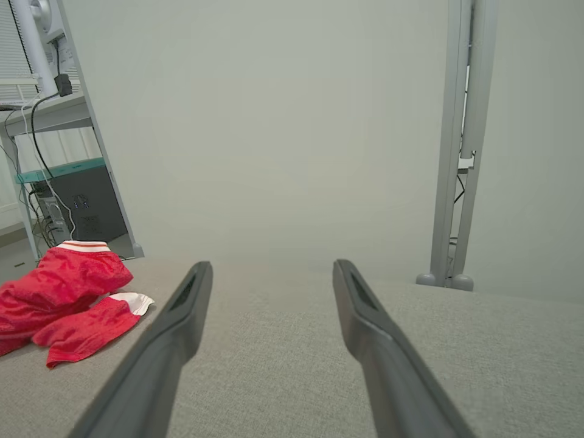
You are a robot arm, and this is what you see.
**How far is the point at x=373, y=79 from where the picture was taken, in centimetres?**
About 58.0 cm

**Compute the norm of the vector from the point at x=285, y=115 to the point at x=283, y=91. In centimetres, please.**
About 5.1 cm

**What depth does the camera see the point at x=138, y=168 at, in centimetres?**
About 89.4 cm

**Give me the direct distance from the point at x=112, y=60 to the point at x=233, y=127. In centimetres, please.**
About 42.4 cm

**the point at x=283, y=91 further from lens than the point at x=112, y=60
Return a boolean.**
False

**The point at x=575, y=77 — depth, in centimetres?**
About 48.0 cm

